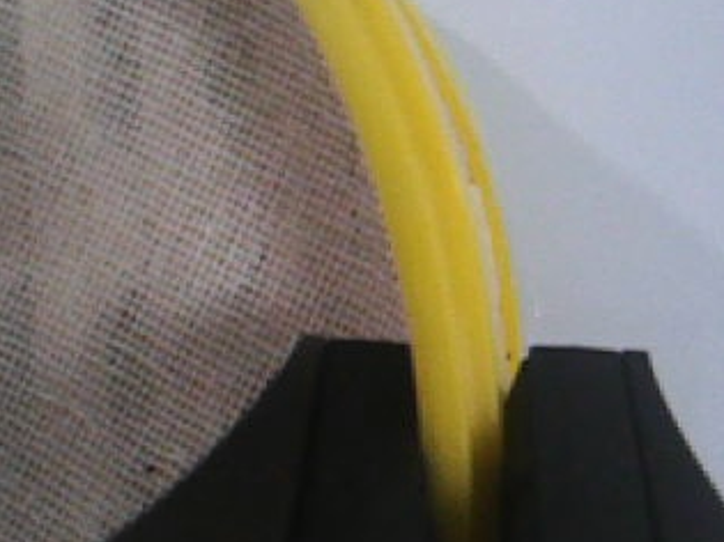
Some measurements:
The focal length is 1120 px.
Input: Does the spot at (433,28) lie beyond 0.1 m of the camera? Yes or no?
Output: Yes
Input: I'd like the distance from the camera to the spot at (525,93). Answer in m.
Output: 0.246 m
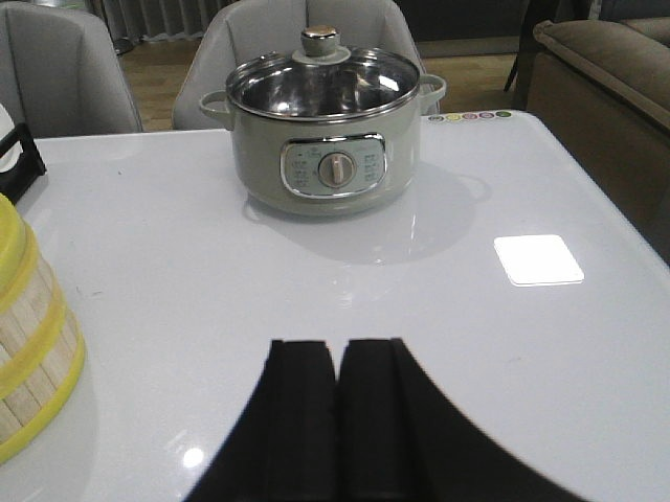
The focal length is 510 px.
Input: Does the spot at (488,383) lie beyond 0.2 m of the camera? Yes or no?
Output: Yes
Input: I'd like the distance from the camera to the spot at (424,446). Answer in m.
Output: 0.078 m
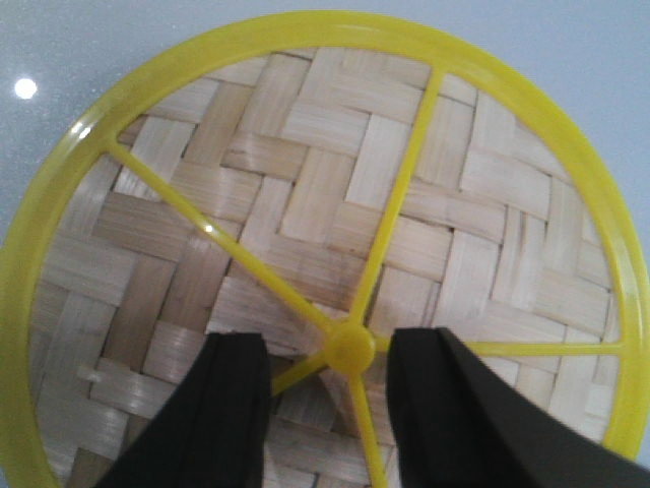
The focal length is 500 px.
Input: Does the spot at (409,470) lie beyond 0.07 m of the camera? Yes or no?
Output: Yes
Input: I'd like the distance from the camera to the spot at (257,135). Answer in m.
Output: 0.156 m
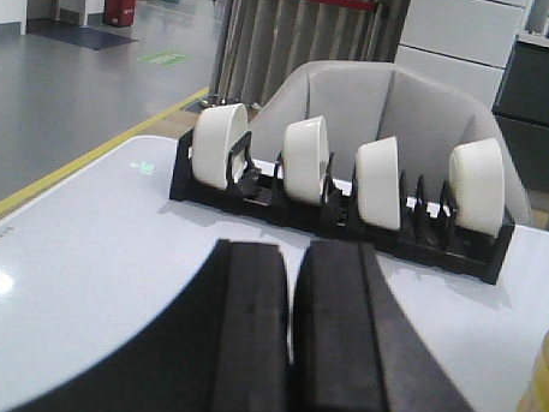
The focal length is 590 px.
Input: Does the spot at (61,318) lie beyond 0.2 m of the camera? Yes or no?
Output: Yes
Input: I'd like the distance from the camera to the spot at (294,230). Answer in m.
Output: 0.715 m
